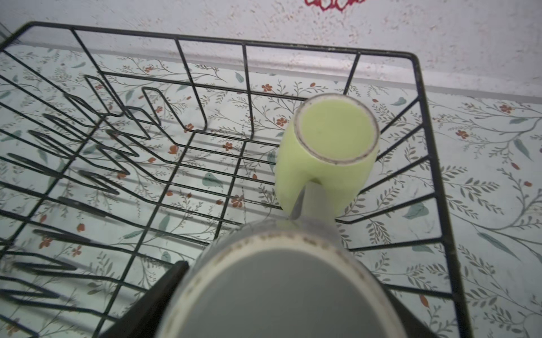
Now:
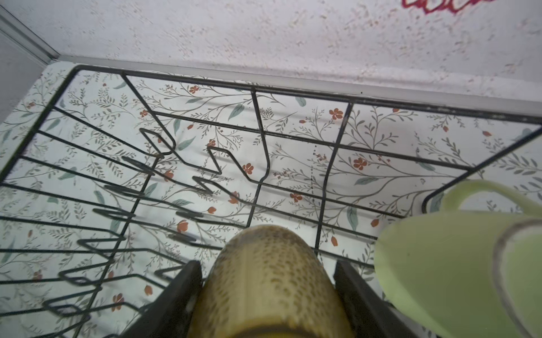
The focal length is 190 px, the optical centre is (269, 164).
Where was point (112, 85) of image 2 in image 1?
[70, 65]
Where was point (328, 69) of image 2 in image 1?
[264, 58]
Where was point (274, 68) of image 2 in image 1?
[222, 56]
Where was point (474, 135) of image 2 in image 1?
[366, 101]
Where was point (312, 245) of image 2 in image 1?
[236, 181]
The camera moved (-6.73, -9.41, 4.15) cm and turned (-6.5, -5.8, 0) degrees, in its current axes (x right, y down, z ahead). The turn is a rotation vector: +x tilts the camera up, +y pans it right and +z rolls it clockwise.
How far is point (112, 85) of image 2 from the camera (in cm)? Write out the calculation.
Same point in image 1: (70, 65)
Lens distortion: small, but non-square pixels can throw off triangulation
Depth ≈ 36.0 cm
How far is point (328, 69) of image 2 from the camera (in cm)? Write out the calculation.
Same point in image 1: (264, 58)
Lens distortion: small, but non-square pixels can throw off triangulation
Depth ≈ 30.4 cm
